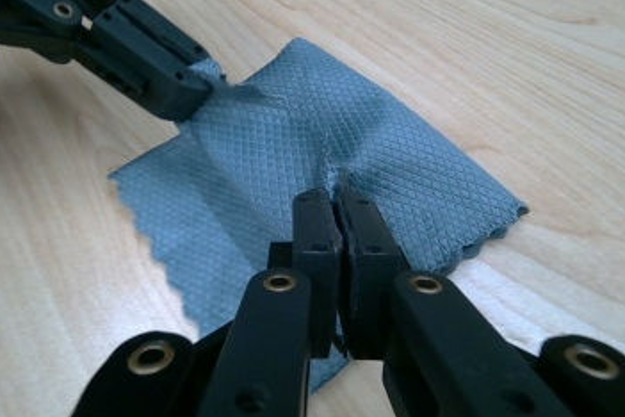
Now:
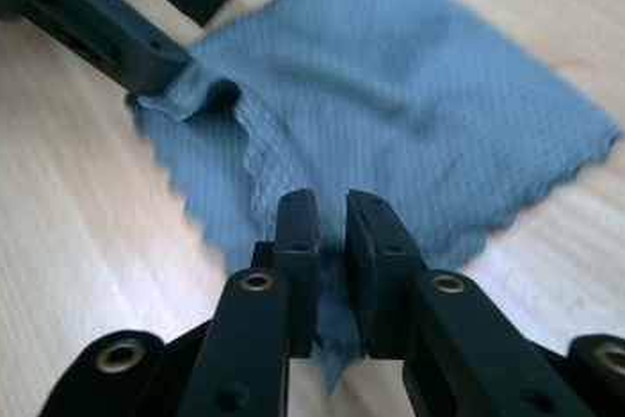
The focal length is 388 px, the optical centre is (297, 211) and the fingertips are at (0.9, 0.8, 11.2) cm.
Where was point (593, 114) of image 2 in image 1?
[501, 190]
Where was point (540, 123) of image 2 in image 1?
[461, 195]
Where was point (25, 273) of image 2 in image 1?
out of view
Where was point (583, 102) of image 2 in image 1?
[492, 179]
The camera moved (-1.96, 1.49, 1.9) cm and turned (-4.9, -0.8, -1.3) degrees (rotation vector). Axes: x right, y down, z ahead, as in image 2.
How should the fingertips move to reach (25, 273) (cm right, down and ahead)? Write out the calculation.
In image 1: out of view, so can't triangulate
Estimated depth ~ 13.1 cm
Right of the camera = (x - centre x) * depth / focal length = (25 - 297) * 13.1 / 388 = -9.2 cm
Down from the camera = (y - centre y) * depth / focal length = (273 - 211) * 13.1 / 388 = 2.1 cm
Offset = (right, down, depth) - fingertips = (-9.2, 2.1, 13.1) - (0.9, 0.8, 11.2) = (-10.1, 1.3, 1.9) cm
Is that point where the fingertips would close? no
